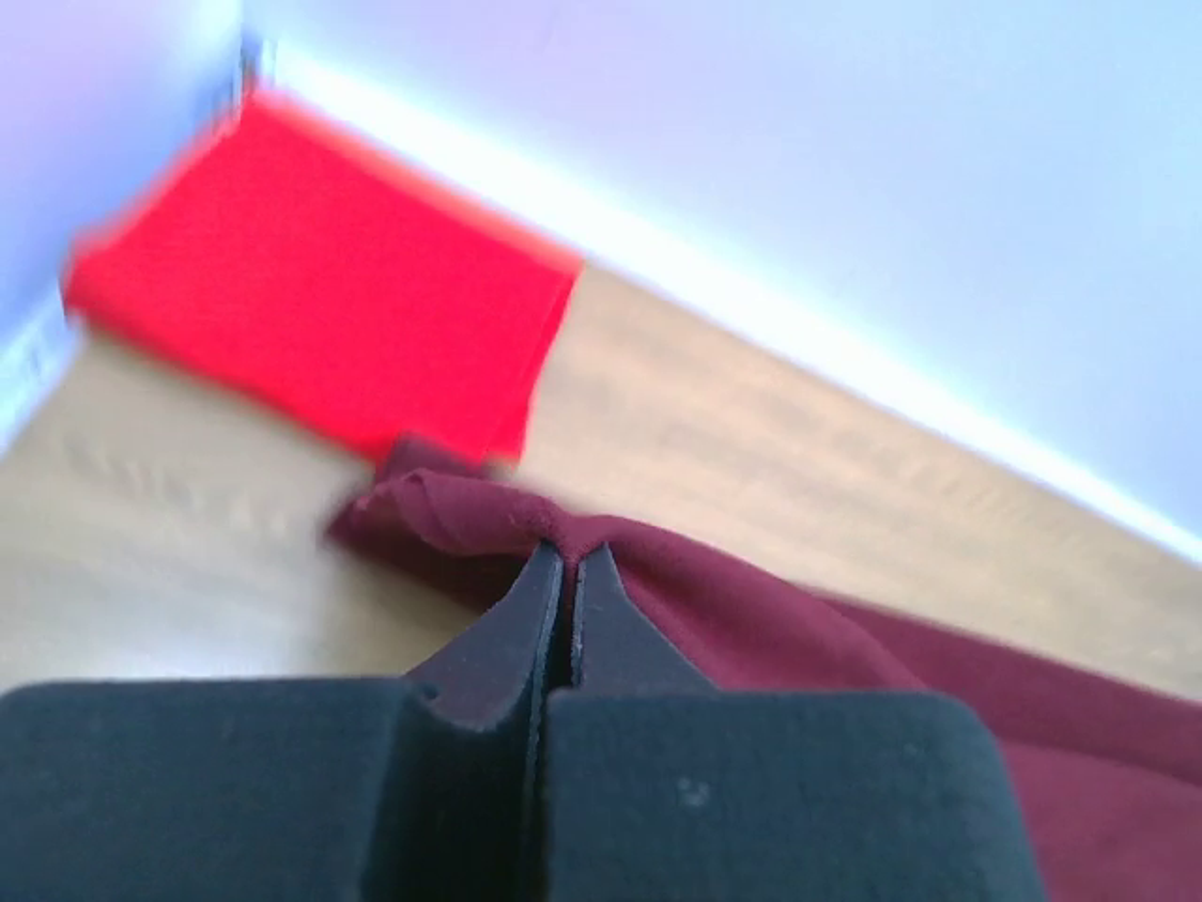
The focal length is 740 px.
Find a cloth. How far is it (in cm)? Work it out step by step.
Pixel: (293, 267)
Edge pixels: (155, 193), (535, 383)
Apparent size = sqrt((535 - 155)^2 + (383 - 193)^2) = 425 px
True size ≈ 25.2 cm
Depth = focal length * true size / apparent size = 740 * 25.2 / 425 = 43.9 cm
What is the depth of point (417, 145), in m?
0.59
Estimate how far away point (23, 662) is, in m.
0.34
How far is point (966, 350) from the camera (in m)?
0.66
